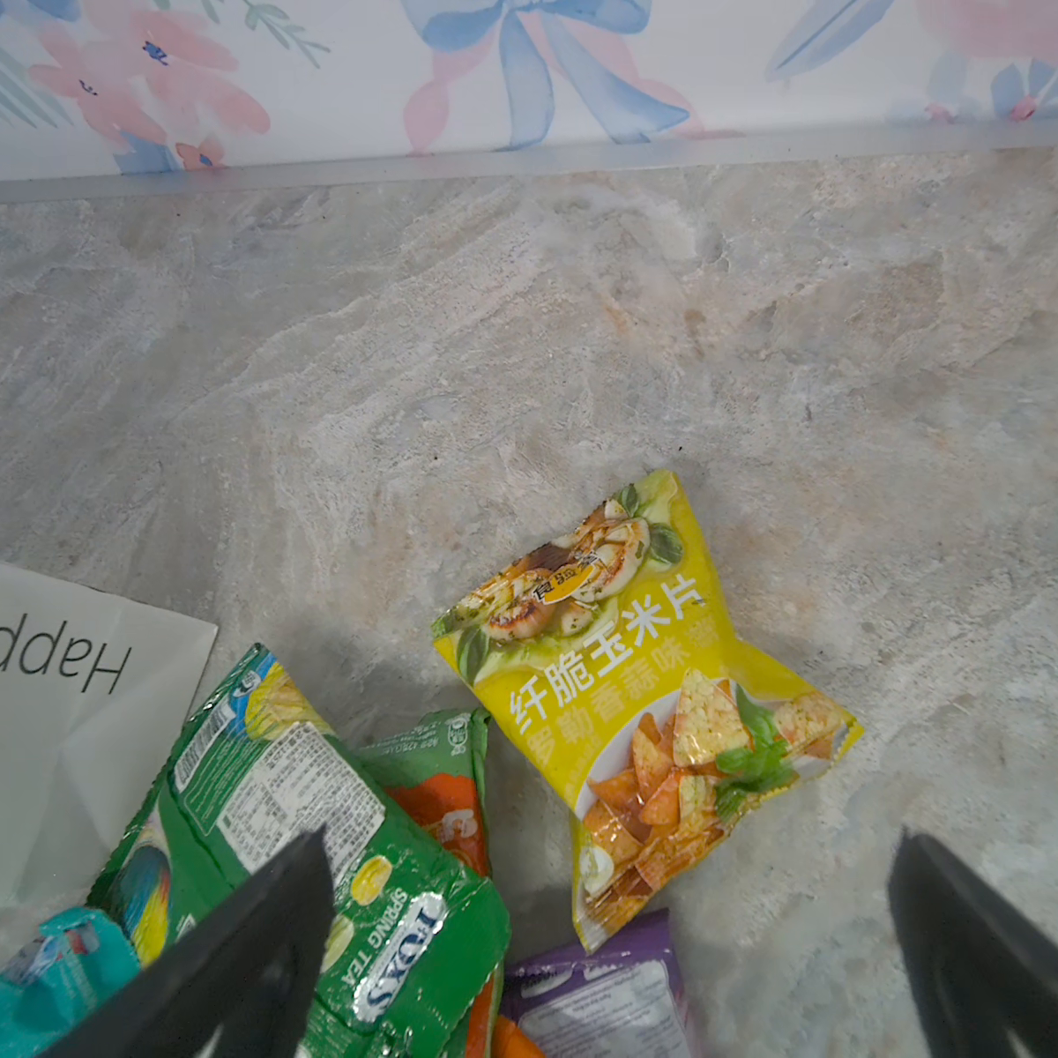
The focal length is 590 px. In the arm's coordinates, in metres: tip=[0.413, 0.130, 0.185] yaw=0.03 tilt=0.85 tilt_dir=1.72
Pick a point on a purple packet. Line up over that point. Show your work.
Purple packet: at (603, 1004)
Where the gripper would land: (654, 816)
Gap right in the picture ≈ -0.021 m
Gap up in the picture ≈ -0.059 m
Picture right, in the arm's axes = (cos(yaw), sin(yaw)) = (cos(0.03), sin(0.03)) = (1.000, 0.030)
Picture up, in the arm's axes = (-sin(yaw), cos(yaw)) = (-0.030, 1.000)
Move = gap right × picture right + gap up × picture up = -0.021 × (1.000, 0.030) + (-0.059) × (-0.030, 1.000) = (-0.019, -0.060) m
Target = tip + move = (0.413, 0.130) + (-0.019, -0.060) = (0.394, 0.070) m
Distance to move = √((-0.019)² + (-0.060)²) = 0.063 m
Lined up to begin with (within 0.02 m)? 0.063 ≥ 0.02, so no
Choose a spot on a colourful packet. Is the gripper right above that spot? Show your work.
Colourful packet: at (662, 725)
Where the gripper would land: (654, 816)
Gap right in the picture ≈ 0.004 m
Gap up in the picture ≈ 0.029 m
Picture right, in the arm's axes = (cos(yaw), sin(yaw)) = (cos(0.03), sin(0.03)) = (1.000, 0.030)
Picture up, in the arm's axes = (-sin(yaw), cos(yaw)) = (-0.030, 1.000)
Move = gap right × picture right + gap up × picture up = 0.004 × (1.000, 0.030) + 0.029 × (-0.030, 1.000) = (0.003, 0.029) m
Target = tip + move = (0.413, 0.130) + (0.003, 0.029) = (0.416, 0.159) m
Distance to move = √(0.003² + 0.029²) = 0.029 m
Lined up (within 0.02 m)? 0.029 ≥ 0.02, so no
